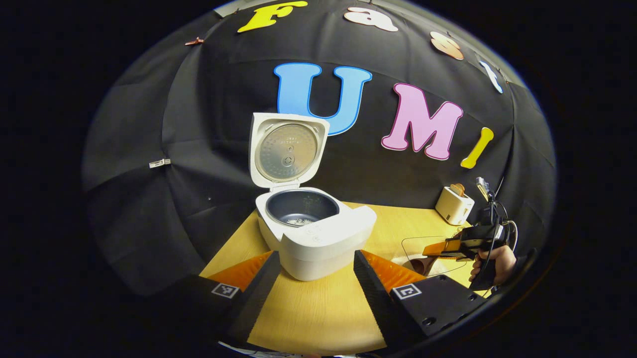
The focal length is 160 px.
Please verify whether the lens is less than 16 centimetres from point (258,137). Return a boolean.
false
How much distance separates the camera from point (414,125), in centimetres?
I'd estimate 49.7 centimetres.
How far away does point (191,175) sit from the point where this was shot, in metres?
Estimated at 0.543 metres.
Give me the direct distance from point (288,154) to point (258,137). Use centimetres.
I'd say 11.7 centimetres.
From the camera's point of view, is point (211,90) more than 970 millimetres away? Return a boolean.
false
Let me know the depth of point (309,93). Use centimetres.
46.6 centimetres.
